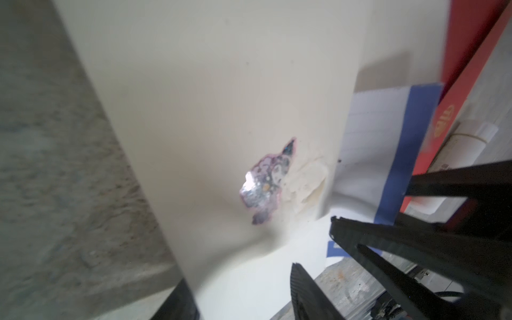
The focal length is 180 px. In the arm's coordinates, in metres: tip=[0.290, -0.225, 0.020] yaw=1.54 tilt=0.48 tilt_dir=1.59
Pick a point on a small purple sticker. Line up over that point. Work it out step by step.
Small purple sticker: at (260, 191)
Going straight down, the gripper lands at: (235, 255)
Offset right in the picture ≈ 0.013 m
Offset up in the picture ≈ 0.038 m
Picture right, in the arm's axes = (cos(yaw), sin(yaw)) = (cos(1.54), sin(1.54)) = (0.031, 1.000)
Picture up, in the arm's axes = (-sin(yaw), cos(yaw)) = (-1.000, 0.031)
Move = offset right · picture right + offset up · picture up = 0.013 · (0.031, 1.000) + 0.038 · (-1.000, 0.031) = (-0.038, 0.014) m
Goal = tip + move = (0.290, -0.225) + (-0.038, 0.014) = (0.252, -0.211) m
Length of the move = √((-0.038)² + 0.014²) = 0.040 m
Lined up to begin with (within 0.02 m)? 0.040 ≥ 0.02, so no
